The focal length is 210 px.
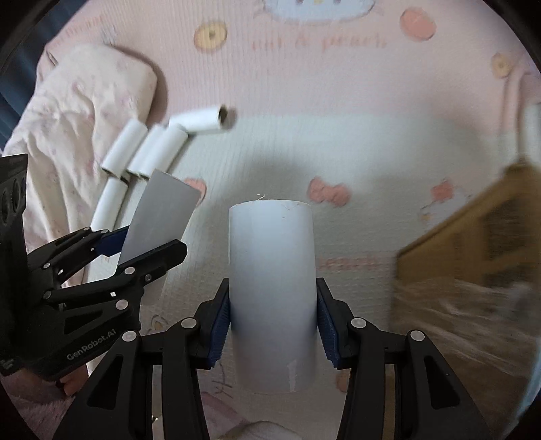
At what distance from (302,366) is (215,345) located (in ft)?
0.154

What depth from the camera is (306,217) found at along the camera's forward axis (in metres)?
0.106

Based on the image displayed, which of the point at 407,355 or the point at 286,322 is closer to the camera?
the point at 407,355

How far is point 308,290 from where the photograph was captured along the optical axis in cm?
9.8

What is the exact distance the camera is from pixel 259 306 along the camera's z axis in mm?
91

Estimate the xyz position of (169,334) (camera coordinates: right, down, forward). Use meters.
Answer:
(-0.040, 0.044, 0.068)

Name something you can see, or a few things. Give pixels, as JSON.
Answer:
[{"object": "crumpled pale cloth", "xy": [78, 128]}, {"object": "cardboard box", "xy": [473, 237]}]

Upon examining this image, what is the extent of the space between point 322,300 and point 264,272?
33 millimetres

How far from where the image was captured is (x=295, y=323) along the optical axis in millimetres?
90

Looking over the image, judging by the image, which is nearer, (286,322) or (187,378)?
(187,378)

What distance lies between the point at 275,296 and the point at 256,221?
0.036m

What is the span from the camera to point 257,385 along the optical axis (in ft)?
0.271

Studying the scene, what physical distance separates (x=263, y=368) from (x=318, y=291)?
50mm

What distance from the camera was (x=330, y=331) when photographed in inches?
3.14

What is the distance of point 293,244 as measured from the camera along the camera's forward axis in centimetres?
9.9

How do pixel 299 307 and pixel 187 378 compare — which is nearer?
pixel 187 378

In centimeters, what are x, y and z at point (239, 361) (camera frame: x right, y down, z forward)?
(-1.6, 7.2, 9.2)

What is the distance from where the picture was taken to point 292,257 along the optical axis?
97 mm
